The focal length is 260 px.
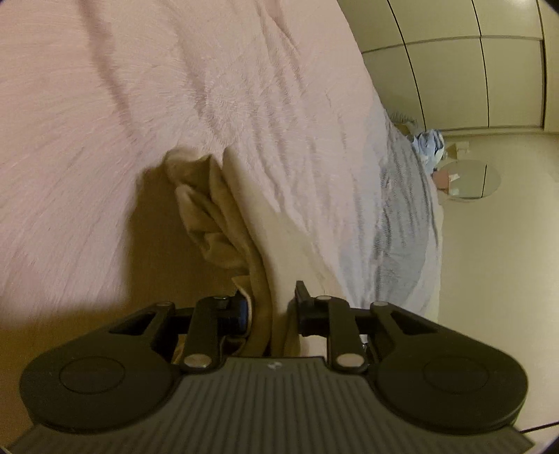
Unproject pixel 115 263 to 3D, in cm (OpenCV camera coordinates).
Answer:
(-11.7, 2.7, 15.9)

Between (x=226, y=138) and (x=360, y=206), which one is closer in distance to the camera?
(x=226, y=138)

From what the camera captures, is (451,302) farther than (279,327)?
Yes

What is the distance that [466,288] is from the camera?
1.247m

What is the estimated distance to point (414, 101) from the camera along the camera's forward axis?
1747 millimetres

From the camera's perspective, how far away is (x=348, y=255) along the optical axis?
1.937 feet

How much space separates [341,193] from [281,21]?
1.223ft

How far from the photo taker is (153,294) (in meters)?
0.186

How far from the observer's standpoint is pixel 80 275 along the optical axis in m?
0.133

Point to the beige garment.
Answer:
(217, 224)

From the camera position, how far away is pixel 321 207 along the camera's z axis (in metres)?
0.463

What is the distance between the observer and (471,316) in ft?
3.725

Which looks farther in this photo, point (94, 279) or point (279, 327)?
point (94, 279)

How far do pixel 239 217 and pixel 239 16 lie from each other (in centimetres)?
30.5

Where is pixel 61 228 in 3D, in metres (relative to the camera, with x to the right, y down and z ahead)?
(-0.140, 0.001, 0.123)

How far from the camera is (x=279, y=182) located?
1.123 feet

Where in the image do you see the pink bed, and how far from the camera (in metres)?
[105,105], 0.146 metres

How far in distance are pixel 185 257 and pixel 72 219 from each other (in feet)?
0.337

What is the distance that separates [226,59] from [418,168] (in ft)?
3.774
